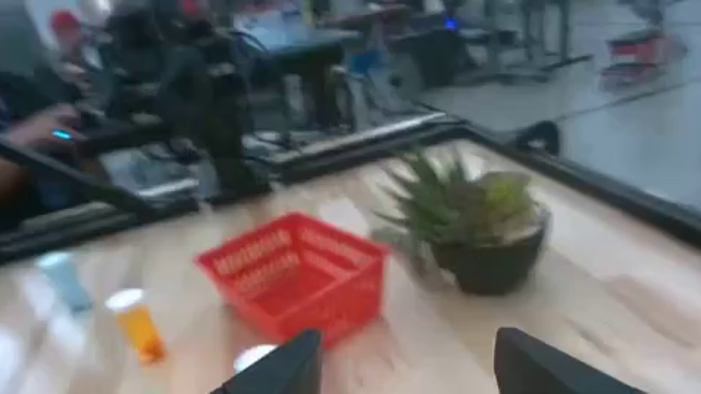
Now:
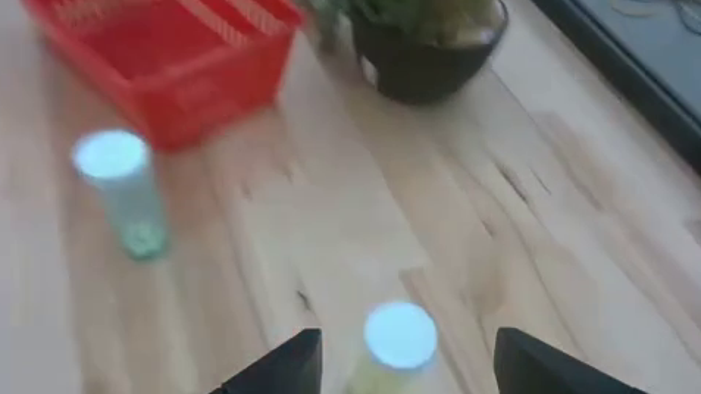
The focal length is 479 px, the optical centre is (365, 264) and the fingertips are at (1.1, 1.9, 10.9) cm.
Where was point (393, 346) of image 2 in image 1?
out of view
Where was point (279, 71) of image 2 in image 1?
[379, 291]
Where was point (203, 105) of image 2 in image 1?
[324, 324]
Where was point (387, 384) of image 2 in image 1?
out of view
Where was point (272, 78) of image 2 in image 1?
[373, 297]
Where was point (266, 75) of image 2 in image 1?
[367, 295]
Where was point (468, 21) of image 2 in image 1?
[513, 224]
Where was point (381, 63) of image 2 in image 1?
[456, 270]
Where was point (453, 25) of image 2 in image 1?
[500, 230]
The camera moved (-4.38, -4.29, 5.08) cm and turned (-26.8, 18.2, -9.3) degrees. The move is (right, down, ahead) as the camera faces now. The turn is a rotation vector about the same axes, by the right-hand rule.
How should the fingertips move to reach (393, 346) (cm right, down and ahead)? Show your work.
In image 1: out of view, so can't triangulate
Depth ~ 16.1 cm
Right of the camera = (x - centre x) * depth / focal length = (393 - 365) * 16.1 / 479 = 0.9 cm
Down from the camera = (y - centre y) * depth / focal length = (346 - 264) * 16.1 / 479 = 2.8 cm
From the fingertips = (right, down, depth) - fingertips = (0.9, 2.8, 16.1) - (1.1, 1.9, 10.9) = (-0.2, 0.9, 5.2) cm
Would closing now pinch that exact spot? no
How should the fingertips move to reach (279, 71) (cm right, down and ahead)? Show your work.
In image 1: (379, 291)
Lens distortion: small
Without the rotation = (379, 291) rotated by (26.8, -18.2, 9.3) degrees = (230, 38)
Parallax in x = 230 - 279 = -49 px
Pixels from centre = 230 - 365 = -135 px
Depth = (focal length * move right - pixels from centre * move ahead) / parallax = (479 * (-4.38) - (-135) * 5.08) / (-49) = (-2098.02 - (-685.8)) / (-49) = -1412.22 / (-49) = 28.8 cm
Right of the camera = (x - centre x) * depth / focal length = (279 - 365) * 28.8 / 479 = -5.2 cm
Down from the camera = (y - centre y) * depth / focal length = (71 - 264) * 28.8 / 479 = -11.6 cm
From the fingertips = (right, down, depth) - fingertips = (-5.2, -11.6, 28.8) - (1.1, 1.9, 10.9) = (-6.3, -13.5, 17.9) cm
Would closing now pinch that exact spot? no
